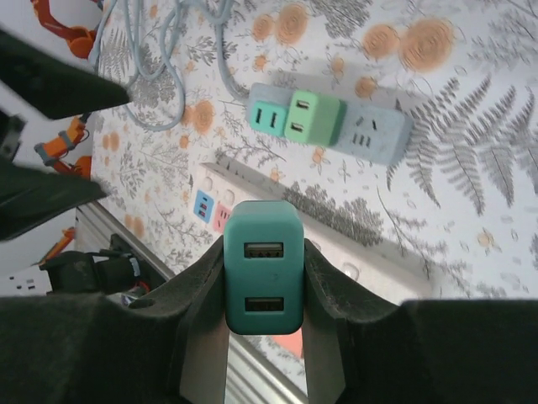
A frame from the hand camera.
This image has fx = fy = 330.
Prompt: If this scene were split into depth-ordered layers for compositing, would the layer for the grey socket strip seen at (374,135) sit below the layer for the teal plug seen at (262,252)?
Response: yes

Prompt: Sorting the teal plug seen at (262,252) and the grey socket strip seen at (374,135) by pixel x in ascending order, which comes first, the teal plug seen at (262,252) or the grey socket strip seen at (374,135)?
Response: the teal plug

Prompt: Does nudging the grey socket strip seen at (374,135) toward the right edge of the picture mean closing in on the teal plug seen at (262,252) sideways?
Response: no

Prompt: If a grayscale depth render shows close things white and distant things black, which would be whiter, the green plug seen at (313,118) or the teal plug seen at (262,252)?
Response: the teal plug

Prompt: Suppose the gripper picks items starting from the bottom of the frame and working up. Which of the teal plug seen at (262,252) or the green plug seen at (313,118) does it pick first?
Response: the teal plug

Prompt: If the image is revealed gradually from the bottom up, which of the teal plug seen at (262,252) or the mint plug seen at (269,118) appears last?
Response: the mint plug

